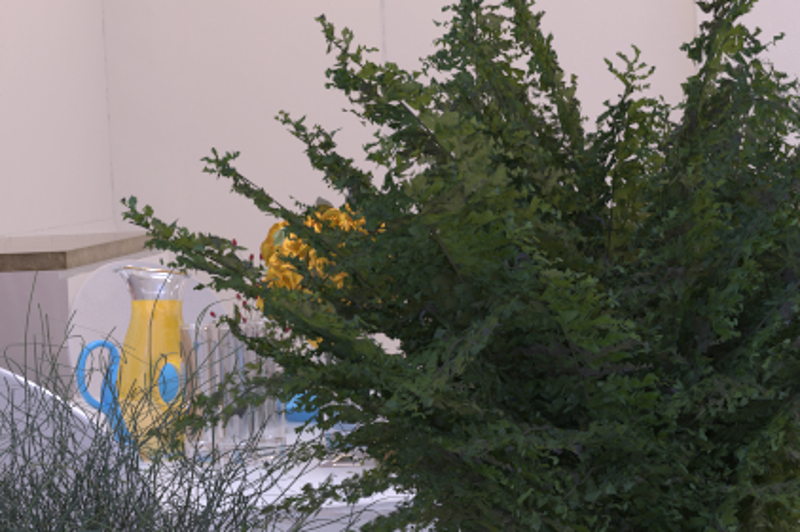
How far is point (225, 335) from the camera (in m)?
2.40
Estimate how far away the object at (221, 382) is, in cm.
225.5
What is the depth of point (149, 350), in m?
2.25
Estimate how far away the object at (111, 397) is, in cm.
248.0
